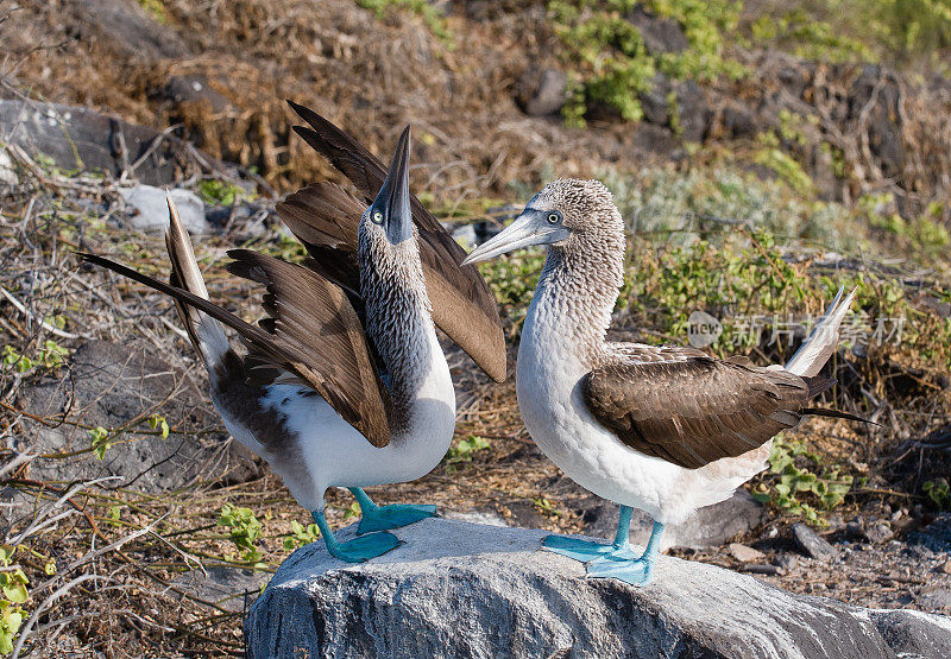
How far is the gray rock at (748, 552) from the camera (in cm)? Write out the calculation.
Edges: (728, 545), (764, 558)
Real span ≈ 19.6 cm
Span in the image = √((764 − 728)² + (558 − 545)²) = 38 px
Focal length ≈ 910 px
Depth = focal length × real span ÷ span in the image = 910 × 19.6 ÷ 38 = 469.4 cm
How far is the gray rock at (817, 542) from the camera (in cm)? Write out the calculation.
Edges: (792, 526), (833, 558)
Real span ≈ 26.8 cm
Span in the image = √((833 − 792)² + (558 − 526)²) = 52 px
Depth = focal length × real span ÷ span in the image = 910 × 26.8 ÷ 52 = 469.0 cm
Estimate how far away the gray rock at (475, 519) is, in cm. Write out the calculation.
Edges: (443, 516), (507, 524)
Real span ≈ 33.0 cm
Span in the image = √((507 − 443)² + (524 − 516)²) = 64 px
Depth = focal length × real span ÷ span in the image = 910 × 33.0 ÷ 64 = 469.2 cm
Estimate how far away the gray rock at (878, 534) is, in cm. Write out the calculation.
Edges: (863, 533), (894, 533)
Real span ≈ 16.3 cm
Span in the image = 894 − 863 = 31 px
Depth = focal length × real span ÷ span in the image = 910 × 16.3 ÷ 31 = 478.5 cm
